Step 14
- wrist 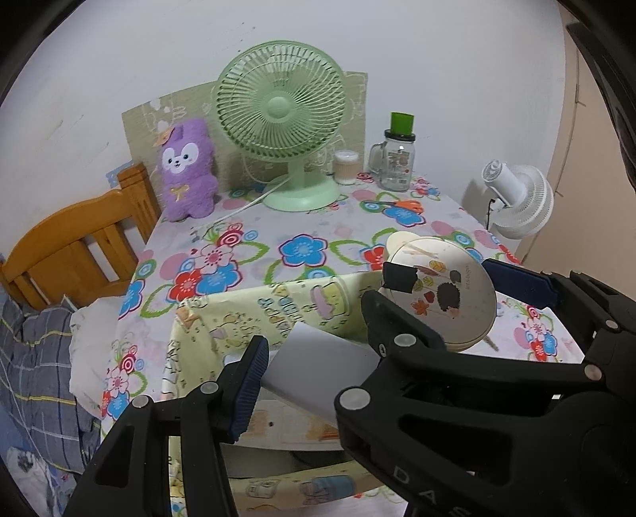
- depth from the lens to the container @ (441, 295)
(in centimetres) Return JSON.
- {"answer_cm": 12.1}
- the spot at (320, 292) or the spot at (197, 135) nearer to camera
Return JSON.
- {"answer": "spot at (320, 292)"}
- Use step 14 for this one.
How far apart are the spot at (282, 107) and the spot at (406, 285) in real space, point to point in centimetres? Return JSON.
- {"answer_cm": 31.5}
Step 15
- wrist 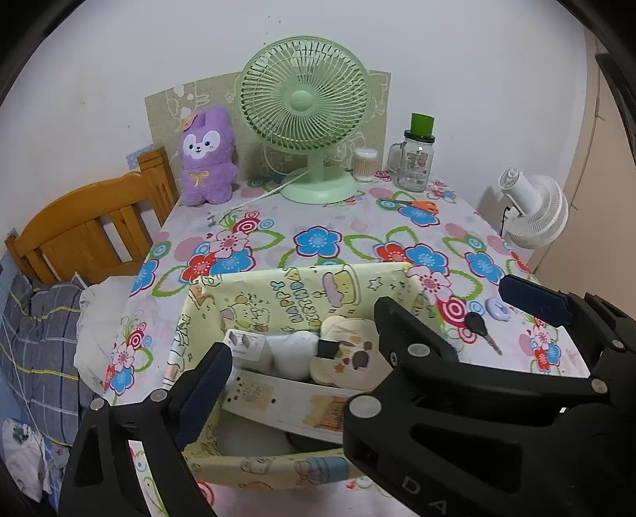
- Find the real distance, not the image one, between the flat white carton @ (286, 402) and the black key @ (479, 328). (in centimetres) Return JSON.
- {"answer_cm": 25.0}
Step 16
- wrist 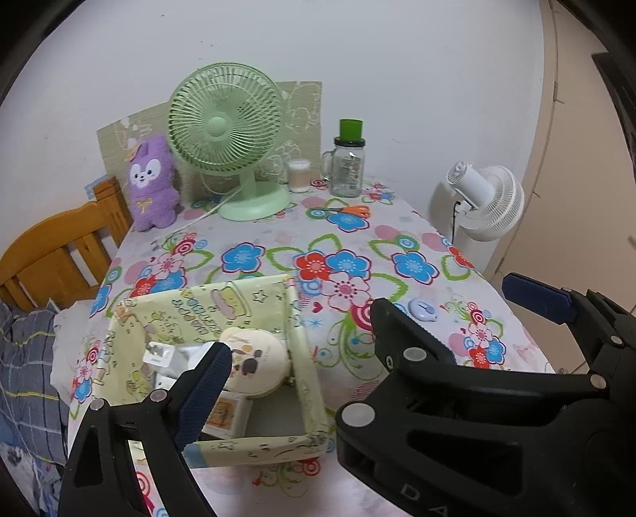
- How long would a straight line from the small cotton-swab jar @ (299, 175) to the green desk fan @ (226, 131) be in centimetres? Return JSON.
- {"answer_cm": 25.6}
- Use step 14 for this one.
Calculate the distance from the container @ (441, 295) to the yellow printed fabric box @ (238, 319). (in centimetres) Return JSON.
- {"answer_cm": 16.2}
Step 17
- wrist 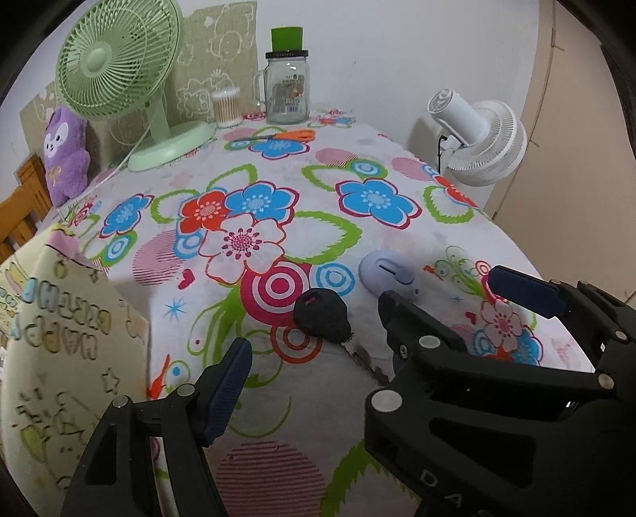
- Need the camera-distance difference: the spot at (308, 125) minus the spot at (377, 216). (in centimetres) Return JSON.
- {"answer_cm": 15.5}
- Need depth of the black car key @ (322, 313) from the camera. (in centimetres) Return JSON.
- {"answer_cm": 14.4}
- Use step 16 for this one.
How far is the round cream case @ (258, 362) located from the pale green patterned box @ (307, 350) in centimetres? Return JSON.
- {"answer_cm": 7.0}
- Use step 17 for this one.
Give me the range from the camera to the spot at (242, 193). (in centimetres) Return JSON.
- {"answer_cm": 22.7}
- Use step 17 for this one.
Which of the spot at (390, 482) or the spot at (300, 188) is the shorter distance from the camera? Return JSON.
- {"answer": "spot at (390, 482)"}
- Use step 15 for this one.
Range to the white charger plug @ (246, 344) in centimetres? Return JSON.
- {"answer_cm": 20.2}
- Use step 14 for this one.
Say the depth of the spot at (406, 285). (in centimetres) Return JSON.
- {"answer_cm": 12.4}
